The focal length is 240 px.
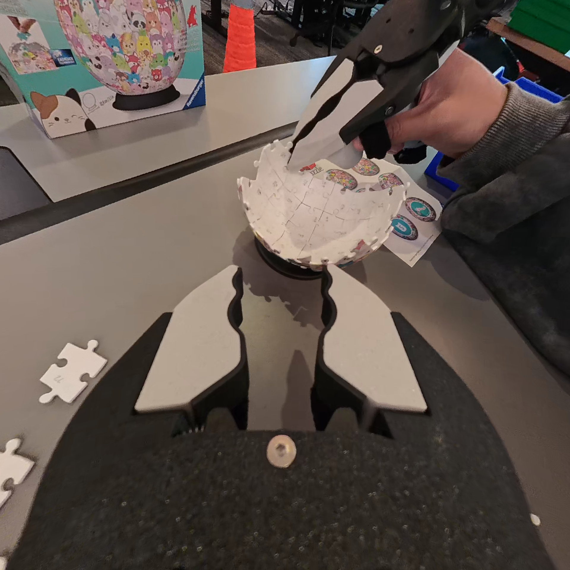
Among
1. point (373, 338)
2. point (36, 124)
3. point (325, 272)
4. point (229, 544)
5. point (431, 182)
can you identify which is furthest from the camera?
point (431, 182)

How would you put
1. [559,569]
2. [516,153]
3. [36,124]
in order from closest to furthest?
1. [559,569]
2. [516,153]
3. [36,124]

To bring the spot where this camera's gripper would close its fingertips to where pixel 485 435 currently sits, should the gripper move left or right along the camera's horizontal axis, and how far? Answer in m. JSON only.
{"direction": "right", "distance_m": 0.048}

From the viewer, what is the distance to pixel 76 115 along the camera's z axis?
0.812 feet

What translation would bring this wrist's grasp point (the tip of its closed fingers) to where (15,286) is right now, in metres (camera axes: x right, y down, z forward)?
(-0.192, 0.010, 0.029)

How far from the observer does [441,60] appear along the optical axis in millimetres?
167

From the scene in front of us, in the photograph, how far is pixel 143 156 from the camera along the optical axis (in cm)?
26.4

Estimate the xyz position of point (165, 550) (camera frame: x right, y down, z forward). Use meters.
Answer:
(-0.019, 0.042, 0.038)

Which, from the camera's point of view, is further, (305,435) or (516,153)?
(516,153)

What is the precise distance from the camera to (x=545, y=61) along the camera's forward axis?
3.481 feet

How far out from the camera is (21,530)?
0.388ft

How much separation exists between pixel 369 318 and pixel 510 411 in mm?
223

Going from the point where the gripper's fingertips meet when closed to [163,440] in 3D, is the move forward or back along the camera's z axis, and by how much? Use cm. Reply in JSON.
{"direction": "back", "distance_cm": 8.9}

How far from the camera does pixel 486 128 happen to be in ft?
0.675

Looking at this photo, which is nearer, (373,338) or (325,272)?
(373,338)

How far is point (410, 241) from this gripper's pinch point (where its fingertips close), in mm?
213

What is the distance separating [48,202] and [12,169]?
5.5 centimetres

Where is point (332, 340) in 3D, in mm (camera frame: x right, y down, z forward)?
(16, 19, 80)

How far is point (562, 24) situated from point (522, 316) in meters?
1.531

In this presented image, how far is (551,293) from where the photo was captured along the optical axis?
229mm

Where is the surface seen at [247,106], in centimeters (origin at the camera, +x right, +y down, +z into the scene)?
(-5.7, -26.9, 36.0)

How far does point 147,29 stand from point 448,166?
334mm

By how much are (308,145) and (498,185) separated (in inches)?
7.10

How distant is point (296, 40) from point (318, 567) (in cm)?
330.2

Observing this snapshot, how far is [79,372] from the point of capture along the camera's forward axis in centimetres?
15.3

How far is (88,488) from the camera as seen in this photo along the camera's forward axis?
1.85 inches

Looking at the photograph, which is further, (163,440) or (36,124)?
(36,124)
